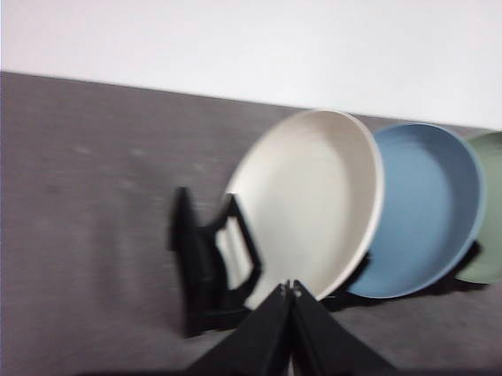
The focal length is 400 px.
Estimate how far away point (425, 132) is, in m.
0.447
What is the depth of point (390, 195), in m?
0.466
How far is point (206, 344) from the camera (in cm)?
36.4
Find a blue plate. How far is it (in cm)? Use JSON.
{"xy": [434, 203], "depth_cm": 42.8}
